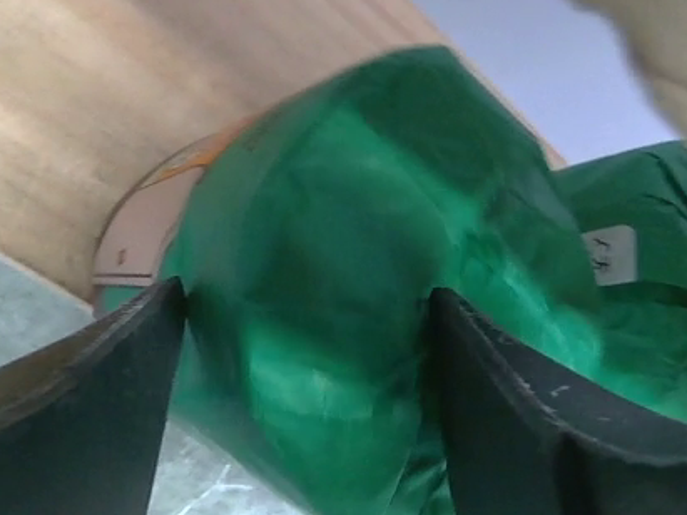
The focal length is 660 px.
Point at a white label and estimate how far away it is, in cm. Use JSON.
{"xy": [612, 246], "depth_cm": 21.5}
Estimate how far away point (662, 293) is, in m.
0.205
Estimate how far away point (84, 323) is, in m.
0.417
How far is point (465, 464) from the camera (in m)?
0.113
